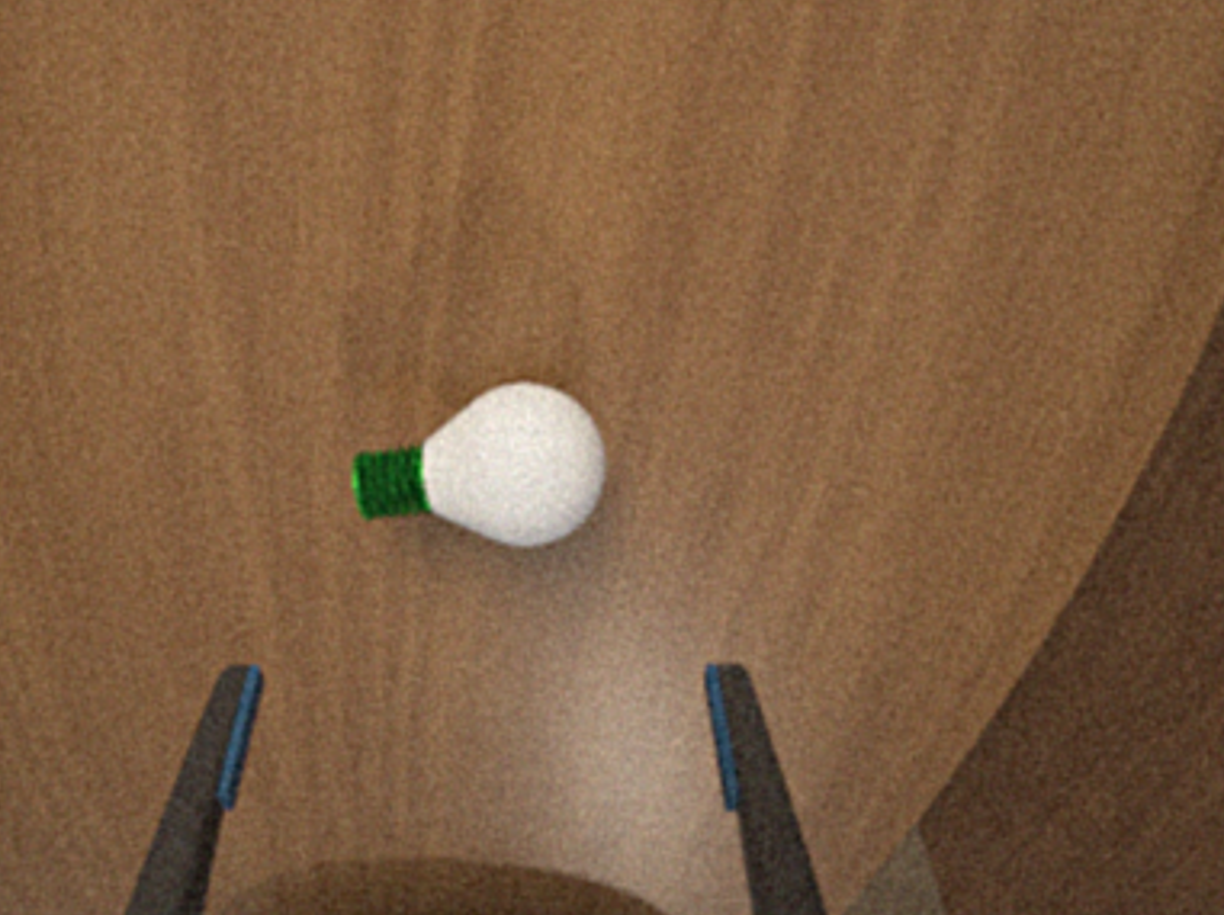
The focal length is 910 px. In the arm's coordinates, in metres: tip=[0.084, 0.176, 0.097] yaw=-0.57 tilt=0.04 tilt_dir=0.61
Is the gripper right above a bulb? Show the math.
Bulb: pixel (493, 470)
Spot straight below the gripper: (485, 516)
Error right in the picture ≈ 0.001 m
Error up in the picture ≈ 0.009 m
Picture right, in the arm's axes = (cos(yaw), sin(yaw)) = (cos(-0.57), sin(-0.57)) = (0.842, -0.540)
Picture up, in the arm's axes = (-sin(yaw), cos(yaw)) = (0.540, 0.842)
Move = error right × picture right + error up × picture up = 0.001 × (0.842, -0.540) + 0.009 × (0.540, 0.842) = (0.006, 0.007) m
Target = tip + move = (0.084, 0.176) + (0.006, 0.007) = (0.090, 0.183) m
Distance to move = √(0.006² + 0.007²) = 0.009 m
Lined up (within 0.02 m)? 0.009 < 0.02, so yes
